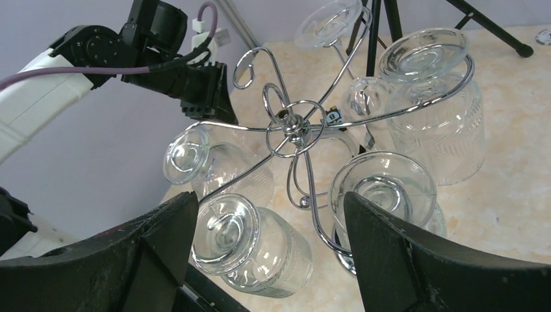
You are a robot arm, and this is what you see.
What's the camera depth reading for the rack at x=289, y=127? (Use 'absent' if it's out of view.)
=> Around 230 millimeters
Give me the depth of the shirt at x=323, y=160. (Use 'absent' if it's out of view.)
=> absent
